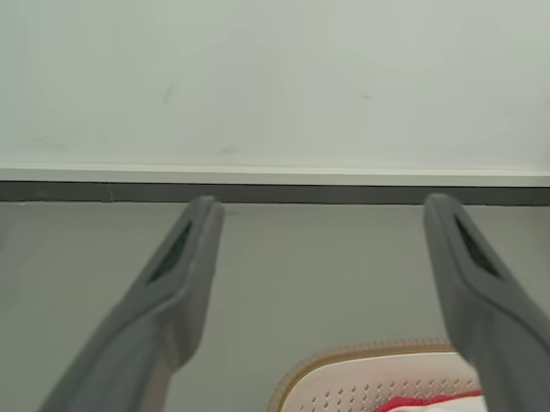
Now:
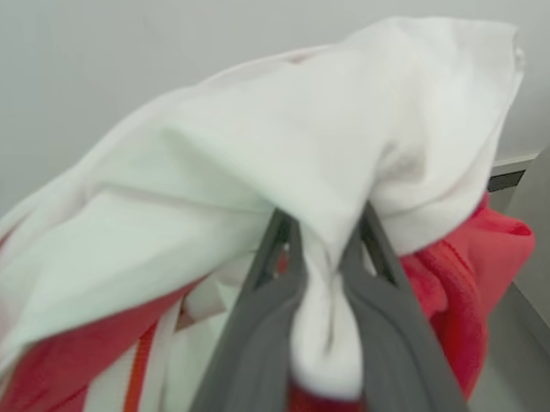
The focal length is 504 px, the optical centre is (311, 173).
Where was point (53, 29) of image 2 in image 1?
out of view
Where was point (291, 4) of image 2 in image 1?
out of view
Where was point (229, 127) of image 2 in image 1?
moved
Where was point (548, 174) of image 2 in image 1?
out of view
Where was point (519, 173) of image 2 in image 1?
out of view
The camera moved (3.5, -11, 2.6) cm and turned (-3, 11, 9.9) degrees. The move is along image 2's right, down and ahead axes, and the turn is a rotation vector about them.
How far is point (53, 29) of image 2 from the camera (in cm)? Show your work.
Same point in image 1: out of view, so can't triangulate
Depth ~ 53.3 cm
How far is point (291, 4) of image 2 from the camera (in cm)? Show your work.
Same point in image 1: out of view, so can't triangulate
Depth ~ 60.2 cm
